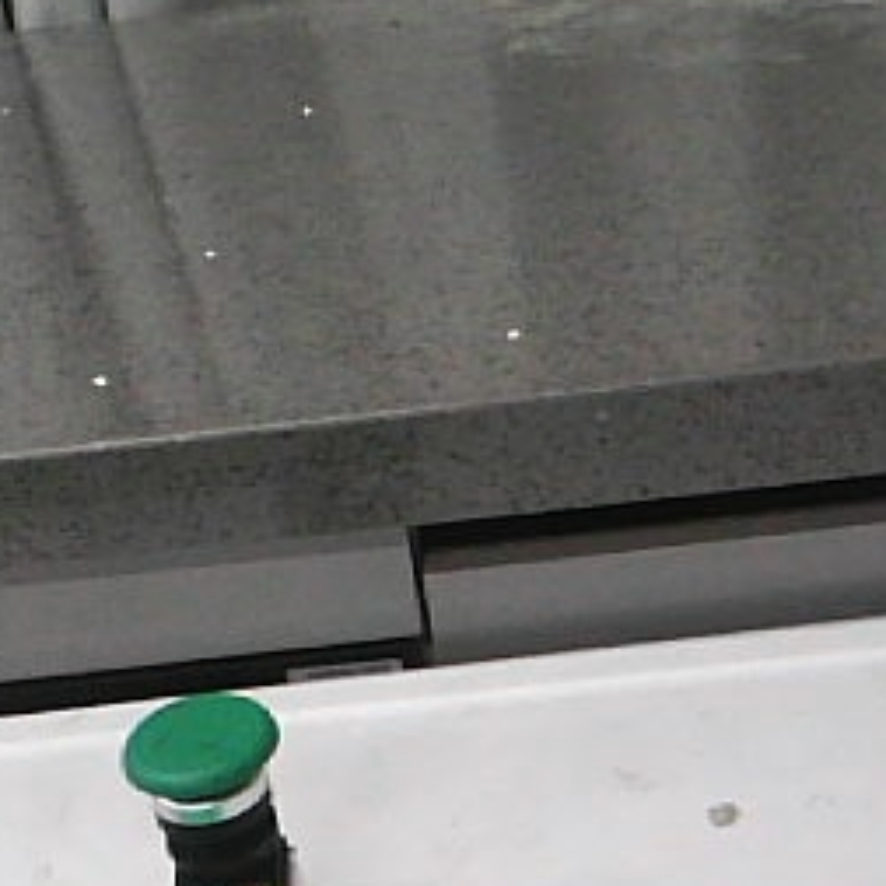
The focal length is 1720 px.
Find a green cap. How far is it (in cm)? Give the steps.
Pixel: (204, 744)
Edges: (127, 747), (274, 747)
Apparent span = 274 - 127 = 147 px
Physical span ~ 3.6 cm
Depth = focal length * physical span / apparent span = 1720 * 3.6 / 147 = 42.1 cm
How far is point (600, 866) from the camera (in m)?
0.484
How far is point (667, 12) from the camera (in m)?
0.913
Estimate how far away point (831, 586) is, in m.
0.573
